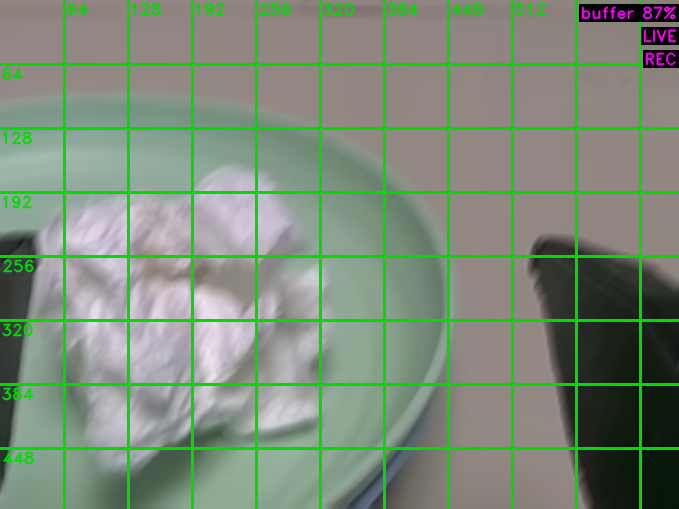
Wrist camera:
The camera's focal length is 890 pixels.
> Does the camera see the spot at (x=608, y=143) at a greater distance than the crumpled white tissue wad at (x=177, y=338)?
yes
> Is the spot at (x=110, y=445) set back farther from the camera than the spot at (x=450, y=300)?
no
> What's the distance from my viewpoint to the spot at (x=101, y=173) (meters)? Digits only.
0.260
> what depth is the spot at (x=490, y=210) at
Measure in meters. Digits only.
0.284
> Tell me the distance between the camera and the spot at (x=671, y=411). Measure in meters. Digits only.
0.092
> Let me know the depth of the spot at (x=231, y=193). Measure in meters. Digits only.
0.190
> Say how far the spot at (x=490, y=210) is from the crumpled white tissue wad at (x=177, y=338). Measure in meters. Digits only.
0.153
